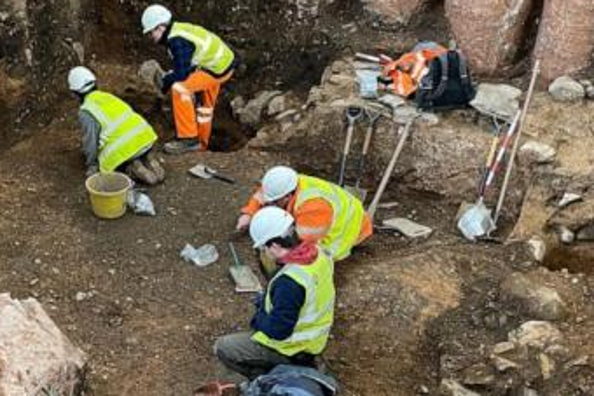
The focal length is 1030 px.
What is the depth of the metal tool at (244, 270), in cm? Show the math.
Edges: (231, 241), (250, 293)
Real size parallel to the image plane: about 42.3 cm
Size in the image = sqrt((250 - 231)^2 + (293 - 241)^2) = 55 px
Depth = focal length * real size / size in the image = 1030 * 42.3 / 55 = 792.2 cm
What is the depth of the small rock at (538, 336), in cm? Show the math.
Edges: (509, 332), (563, 338)
Real size parallel to the image plane: about 37.1 cm
Size in the image = sqrt((563 - 509)^2 + (338 - 332)^2) = 54 px
Depth = focal length * real size / size in the image = 1030 * 37.1 / 54 = 707.6 cm
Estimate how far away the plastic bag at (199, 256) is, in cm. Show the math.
Edges: (179, 255), (219, 255)
Real size parallel to the image plane: about 31.6 cm
Size in the image = 219 - 179 = 40 px
Depth = focal length * real size / size in the image = 1030 * 31.6 / 40 = 813.7 cm
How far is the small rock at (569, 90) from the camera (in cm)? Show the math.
Edges: (547, 89), (585, 89)
Real size parallel to the image plane: about 32.1 cm
Size in the image = 585 - 547 = 38 px
Depth = focal length * real size / size in the image = 1030 * 32.1 / 38 = 870.1 cm
